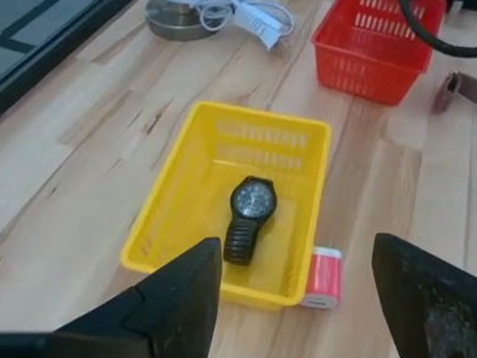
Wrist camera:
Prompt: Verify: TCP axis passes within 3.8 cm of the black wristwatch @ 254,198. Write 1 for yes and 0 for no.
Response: 0

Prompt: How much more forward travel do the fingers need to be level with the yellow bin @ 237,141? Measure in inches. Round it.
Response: 9 in

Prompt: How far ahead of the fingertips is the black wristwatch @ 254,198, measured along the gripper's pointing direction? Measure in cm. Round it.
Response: 19 cm

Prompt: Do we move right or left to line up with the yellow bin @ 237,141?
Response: left

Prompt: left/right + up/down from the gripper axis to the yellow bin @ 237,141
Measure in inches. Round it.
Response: 1 in left, 1 in down

